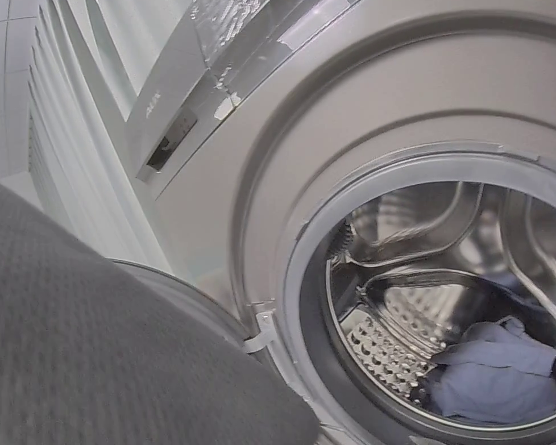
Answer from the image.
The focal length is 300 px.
The spot at pixel (x=173, y=136) is how far from the camera? Tell me briefly.
About 12.3 in from the camera.

Camera-to-spot at pixel (x=97, y=169) range? Tell me briefly.
Estimated at 61.3 in.

Depth of the spot at pixel (x=308, y=248) from the viewer? Tell me briefly.
Looks like 9.7 in.

